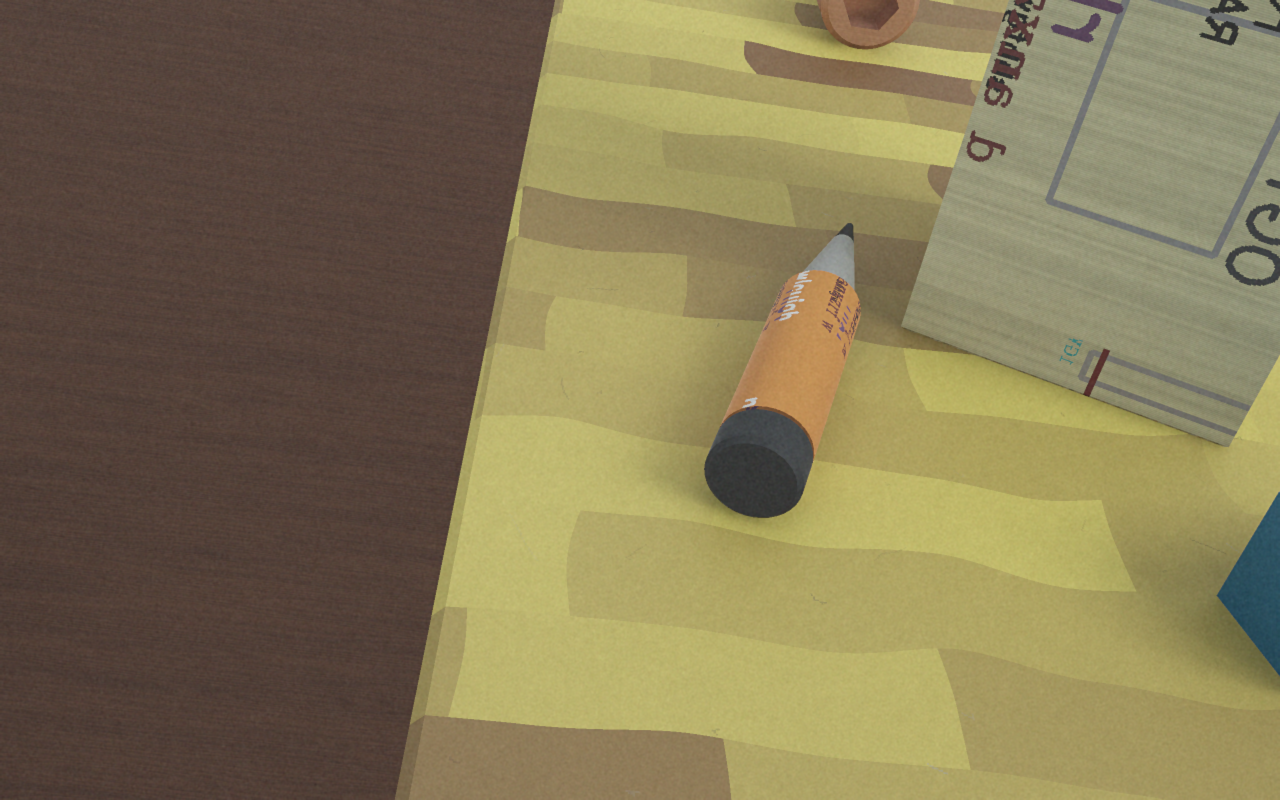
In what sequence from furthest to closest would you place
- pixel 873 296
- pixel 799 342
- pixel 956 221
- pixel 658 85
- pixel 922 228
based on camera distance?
1. pixel 658 85
2. pixel 922 228
3. pixel 873 296
4. pixel 956 221
5. pixel 799 342

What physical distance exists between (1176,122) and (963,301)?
0.183ft

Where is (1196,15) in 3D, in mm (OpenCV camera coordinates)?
(98, -68, 227)

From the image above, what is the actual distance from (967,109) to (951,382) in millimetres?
149

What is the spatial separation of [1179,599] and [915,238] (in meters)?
0.121

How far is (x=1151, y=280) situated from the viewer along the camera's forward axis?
0.254 m

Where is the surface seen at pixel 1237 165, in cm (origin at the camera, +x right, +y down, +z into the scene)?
(11.0, -4.3, 23.7)

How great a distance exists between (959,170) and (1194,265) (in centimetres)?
4.8

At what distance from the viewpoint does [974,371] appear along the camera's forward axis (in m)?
0.275

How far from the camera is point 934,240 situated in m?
0.269

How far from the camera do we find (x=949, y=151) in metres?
0.362

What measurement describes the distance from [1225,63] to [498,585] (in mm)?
156

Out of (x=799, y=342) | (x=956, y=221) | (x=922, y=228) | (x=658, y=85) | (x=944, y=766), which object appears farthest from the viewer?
(x=658, y=85)

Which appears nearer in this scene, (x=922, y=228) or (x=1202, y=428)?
(x=1202, y=428)

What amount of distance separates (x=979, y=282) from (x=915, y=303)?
0.015 meters

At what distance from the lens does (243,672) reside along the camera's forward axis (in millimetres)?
1277

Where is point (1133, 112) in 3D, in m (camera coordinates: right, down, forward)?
(0.092, -0.053, 0.240)

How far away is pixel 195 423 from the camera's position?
1.558 metres

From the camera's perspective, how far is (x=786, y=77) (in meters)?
0.387

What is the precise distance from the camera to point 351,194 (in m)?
2.042

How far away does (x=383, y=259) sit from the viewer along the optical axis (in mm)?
1907

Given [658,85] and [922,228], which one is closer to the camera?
[922,228]

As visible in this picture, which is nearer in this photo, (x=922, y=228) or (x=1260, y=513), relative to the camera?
(x=1260, y=513)
